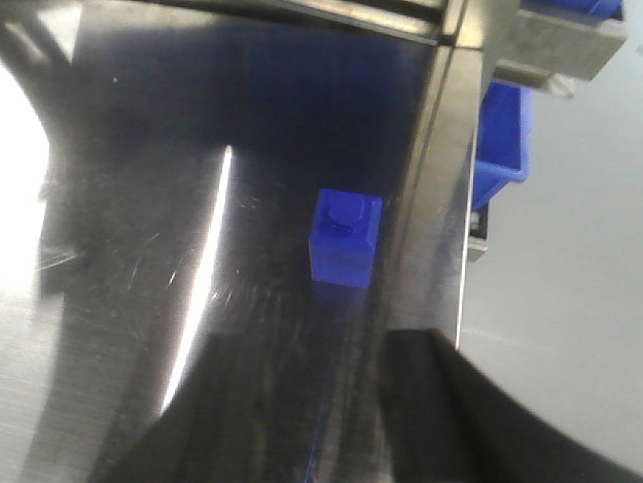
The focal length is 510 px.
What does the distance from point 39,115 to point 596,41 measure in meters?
0.558

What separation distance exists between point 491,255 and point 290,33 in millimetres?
896

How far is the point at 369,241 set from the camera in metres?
0.342

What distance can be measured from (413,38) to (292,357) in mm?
358

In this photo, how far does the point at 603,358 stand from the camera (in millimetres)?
1166

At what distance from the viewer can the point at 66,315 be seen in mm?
385

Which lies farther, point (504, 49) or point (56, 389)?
point (504, 49)

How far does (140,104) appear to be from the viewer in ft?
1.584

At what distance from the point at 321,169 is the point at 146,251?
0.164 m

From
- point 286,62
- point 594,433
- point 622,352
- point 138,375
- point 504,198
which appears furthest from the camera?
point 504,198

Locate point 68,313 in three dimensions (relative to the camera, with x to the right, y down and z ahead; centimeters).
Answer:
(-18.9, 5.4, 38.6)

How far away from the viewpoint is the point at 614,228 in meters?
1.323

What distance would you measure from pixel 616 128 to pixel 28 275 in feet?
5.084

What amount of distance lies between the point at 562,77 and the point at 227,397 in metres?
0.616

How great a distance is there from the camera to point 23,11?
1.766 feet

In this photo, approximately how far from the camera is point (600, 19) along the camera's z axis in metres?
0.529

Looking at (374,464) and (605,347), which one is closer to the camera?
(374,464)

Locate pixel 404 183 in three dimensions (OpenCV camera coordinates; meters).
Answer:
(0.074, -0.051, 0.448)

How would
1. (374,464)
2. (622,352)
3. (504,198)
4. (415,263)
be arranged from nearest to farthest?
(374,464)
(415,263)
(622,352)
(504,198)

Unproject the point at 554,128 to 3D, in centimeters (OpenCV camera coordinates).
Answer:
(66.8, -32.6, 146.3)

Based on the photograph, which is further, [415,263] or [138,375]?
[415,263]

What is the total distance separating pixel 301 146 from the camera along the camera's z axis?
46.6cm

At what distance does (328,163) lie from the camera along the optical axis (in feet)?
1.502
